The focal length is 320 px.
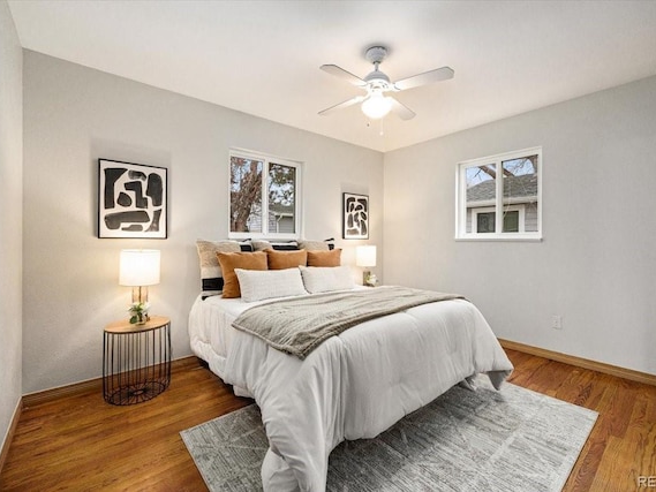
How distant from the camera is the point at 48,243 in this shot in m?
2.54

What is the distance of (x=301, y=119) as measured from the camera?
370 cm

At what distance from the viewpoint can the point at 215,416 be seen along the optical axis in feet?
7.30

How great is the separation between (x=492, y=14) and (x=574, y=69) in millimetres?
1134

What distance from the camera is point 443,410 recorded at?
2.19 meters

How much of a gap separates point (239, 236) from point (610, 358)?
12.5ft

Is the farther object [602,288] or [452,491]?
[602,288]

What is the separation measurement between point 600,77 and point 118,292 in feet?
14.8

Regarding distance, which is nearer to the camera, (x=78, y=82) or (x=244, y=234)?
(x=78, y=82)

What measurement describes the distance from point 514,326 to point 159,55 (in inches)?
166

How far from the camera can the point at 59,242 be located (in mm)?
2578

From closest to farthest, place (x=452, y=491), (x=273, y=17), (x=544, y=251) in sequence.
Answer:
(x=452, y=491), (x=273, y=17), (x=544, y=251)

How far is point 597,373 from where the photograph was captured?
2.79m

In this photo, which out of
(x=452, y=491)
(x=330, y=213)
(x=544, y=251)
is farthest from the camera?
(x=330, y=213)

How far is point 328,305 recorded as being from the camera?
7.31 feet

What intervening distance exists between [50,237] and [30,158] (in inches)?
23.4

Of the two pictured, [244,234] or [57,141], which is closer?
[57,141]

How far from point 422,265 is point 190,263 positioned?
2933 mm

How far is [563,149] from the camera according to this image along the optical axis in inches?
121

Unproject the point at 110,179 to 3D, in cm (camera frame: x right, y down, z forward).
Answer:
(-180, -56, 275)

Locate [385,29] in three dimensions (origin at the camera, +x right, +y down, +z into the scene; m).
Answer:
(0.39, -1.44, 2.09)

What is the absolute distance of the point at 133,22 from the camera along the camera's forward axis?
214 centimetres

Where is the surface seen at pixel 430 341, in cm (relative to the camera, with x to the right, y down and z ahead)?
(66, 61, 200)
